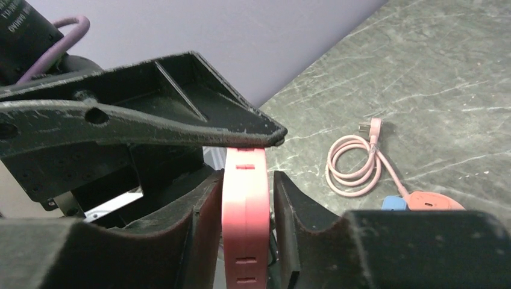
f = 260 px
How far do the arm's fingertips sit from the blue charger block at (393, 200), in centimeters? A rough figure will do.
27 cm
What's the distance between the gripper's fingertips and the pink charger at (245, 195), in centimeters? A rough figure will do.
5 cm
